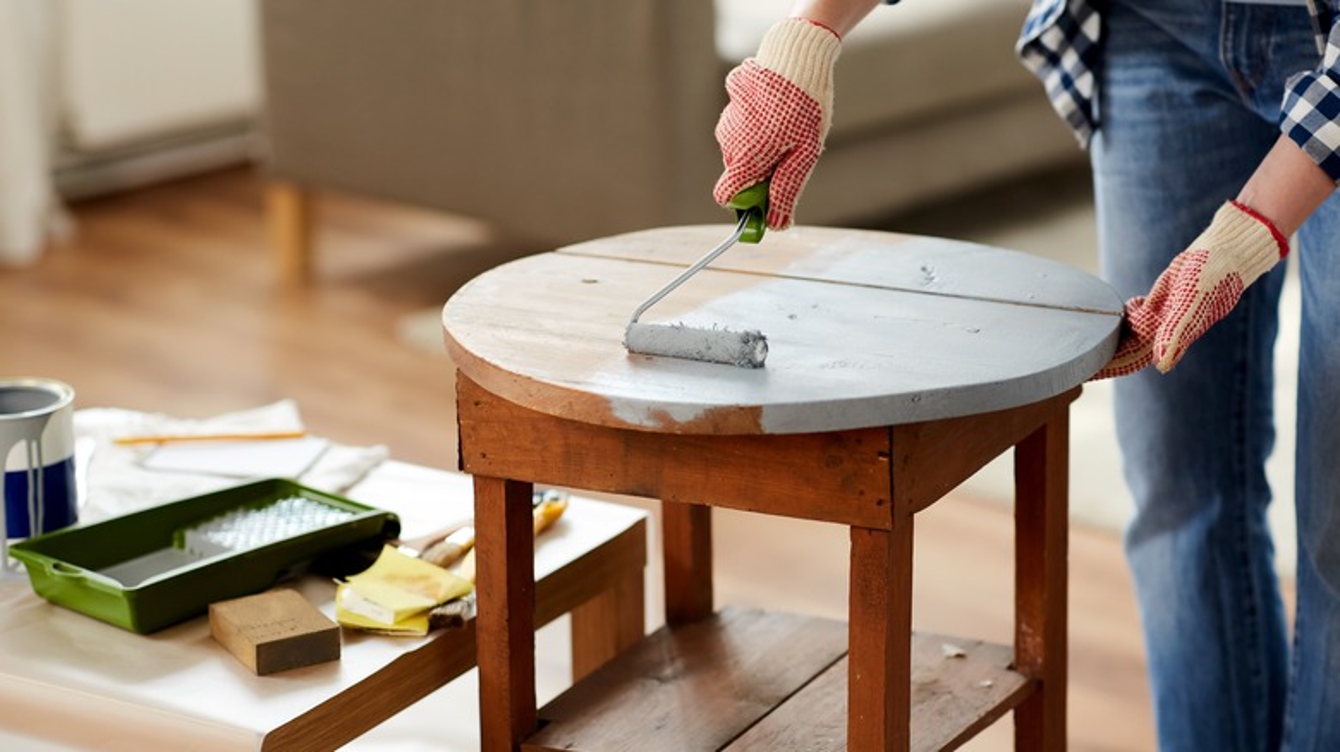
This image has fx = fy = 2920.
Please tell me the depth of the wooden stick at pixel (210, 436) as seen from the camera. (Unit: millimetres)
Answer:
2668 millimetres
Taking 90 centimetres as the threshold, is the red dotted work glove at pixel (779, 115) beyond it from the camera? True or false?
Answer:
true
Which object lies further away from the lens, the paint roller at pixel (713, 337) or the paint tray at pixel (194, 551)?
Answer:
the paint tray
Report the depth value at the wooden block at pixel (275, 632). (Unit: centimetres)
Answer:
217.4 centimetres
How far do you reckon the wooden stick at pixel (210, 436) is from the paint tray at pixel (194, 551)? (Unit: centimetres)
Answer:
31.0 centimetres
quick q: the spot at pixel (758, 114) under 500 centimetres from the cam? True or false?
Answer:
true
